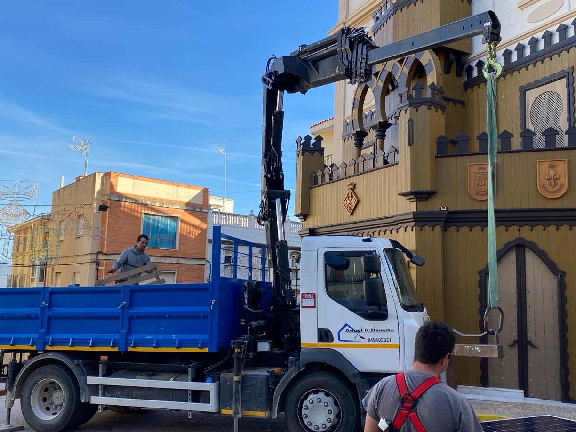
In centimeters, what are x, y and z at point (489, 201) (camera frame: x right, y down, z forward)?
(265, -19, 763)

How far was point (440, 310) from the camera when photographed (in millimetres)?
10278

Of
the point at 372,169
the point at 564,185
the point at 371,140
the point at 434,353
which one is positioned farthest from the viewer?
the point at 371,140

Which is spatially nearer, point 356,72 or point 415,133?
point 356,72

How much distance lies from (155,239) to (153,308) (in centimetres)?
2327

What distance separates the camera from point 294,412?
718cm

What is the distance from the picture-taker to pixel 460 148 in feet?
34.5

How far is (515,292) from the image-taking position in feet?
33.3

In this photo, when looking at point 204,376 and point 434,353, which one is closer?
point 434,353

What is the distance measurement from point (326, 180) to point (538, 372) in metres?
5.97

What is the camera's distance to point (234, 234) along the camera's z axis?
28579mm

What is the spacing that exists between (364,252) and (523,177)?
434cm

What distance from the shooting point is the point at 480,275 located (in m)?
10.3

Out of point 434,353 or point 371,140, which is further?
point 371,140

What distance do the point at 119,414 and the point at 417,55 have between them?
9531 mm

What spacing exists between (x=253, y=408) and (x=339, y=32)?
565 cm

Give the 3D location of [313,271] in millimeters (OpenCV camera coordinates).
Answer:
(328, 712, 7452)

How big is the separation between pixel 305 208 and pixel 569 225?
19.3ft

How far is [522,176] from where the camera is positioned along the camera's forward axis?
1009 cm

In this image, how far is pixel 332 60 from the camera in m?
9.20

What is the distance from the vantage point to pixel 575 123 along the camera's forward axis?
1109 centimetres

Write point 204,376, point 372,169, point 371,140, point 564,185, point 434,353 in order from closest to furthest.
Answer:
point 434,353
point 204,376
point 564,185
point 372,169
point 371,140

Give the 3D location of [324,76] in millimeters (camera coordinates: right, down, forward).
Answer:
(582, -2223, 9294)
